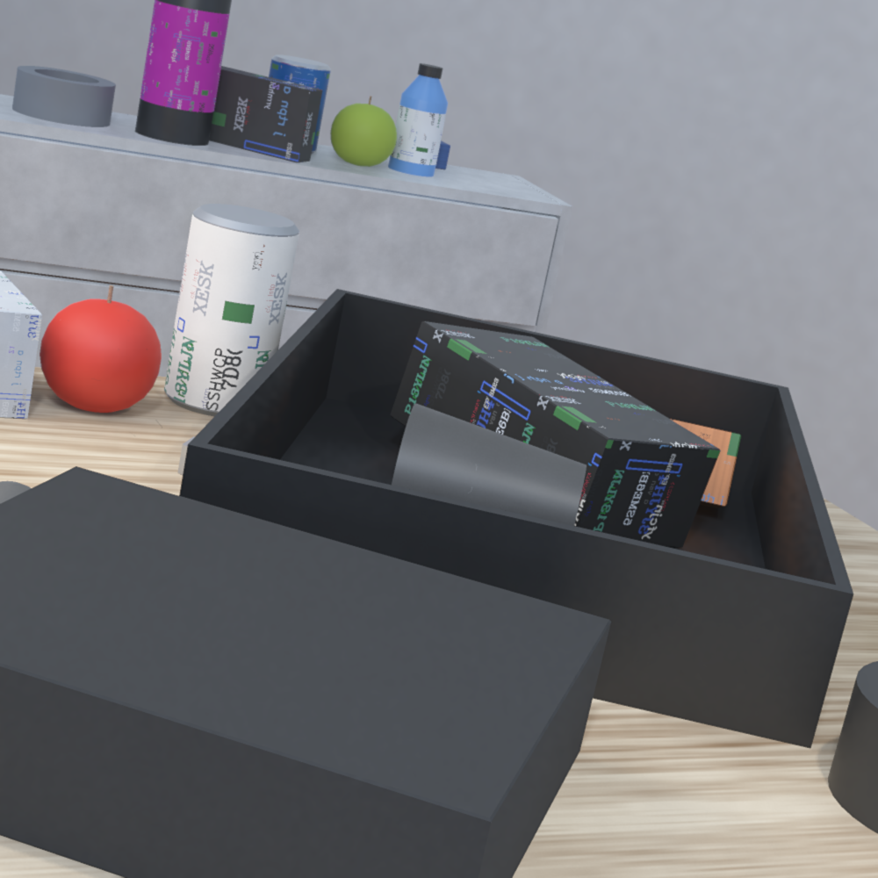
Between the box at x=568, y=420 and the spot at x=375, y=173, the more distant from the lens is the spot at x=375, y=173.
Comparing the can at x=228, y=303 with the spot at x=152, y=711, the object at greater depth is the can at x=228, y=303.
Measured point to point, the spot at x=534, y=356 and the spot at x=189, y=123 are 113.8 centimeters apart.
